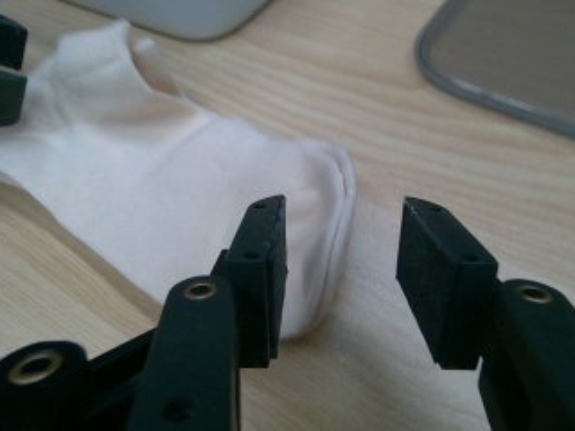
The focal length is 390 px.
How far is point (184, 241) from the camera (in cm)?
13.8
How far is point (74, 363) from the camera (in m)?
0.056
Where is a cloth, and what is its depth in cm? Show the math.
Position in the image: (146, 171)
Edges: (113, 266), (205, 109)
Apparent size = √((205 − 113)² + (266 − 109)²) = 182 px
Actual size ≈ 7.7 cm
Distance = focal length × actual size ÷ apparent size = 390 × 7.7 ÷ 182 = 16.5 cm
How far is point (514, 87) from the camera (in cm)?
19.0
